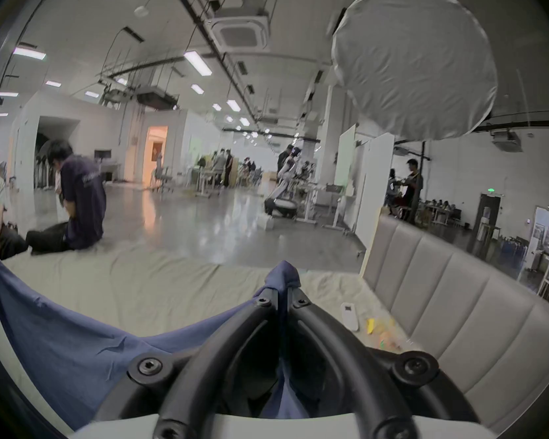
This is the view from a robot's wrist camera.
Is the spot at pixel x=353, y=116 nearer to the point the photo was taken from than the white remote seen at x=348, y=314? No.
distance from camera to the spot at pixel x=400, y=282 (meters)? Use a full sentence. From the viewpoint of this photo, the spot at pixel x=400, y=282 is 0.583 meters away.
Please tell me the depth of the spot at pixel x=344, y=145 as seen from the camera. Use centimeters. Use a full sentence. From the viewpoint of this photo, the spot at pixel x=344, y=145 is 378.6 centimeters away.
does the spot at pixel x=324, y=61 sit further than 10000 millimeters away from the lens No.
